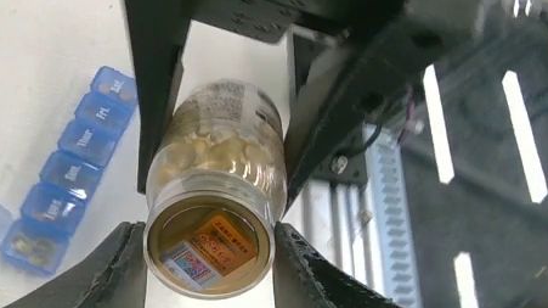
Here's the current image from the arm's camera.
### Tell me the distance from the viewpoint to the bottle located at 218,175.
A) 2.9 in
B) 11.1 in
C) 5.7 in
C

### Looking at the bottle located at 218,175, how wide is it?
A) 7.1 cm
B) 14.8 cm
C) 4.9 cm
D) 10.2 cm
C

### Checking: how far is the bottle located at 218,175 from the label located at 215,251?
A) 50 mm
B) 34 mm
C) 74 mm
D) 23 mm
D

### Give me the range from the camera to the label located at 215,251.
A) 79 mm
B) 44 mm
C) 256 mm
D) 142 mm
D

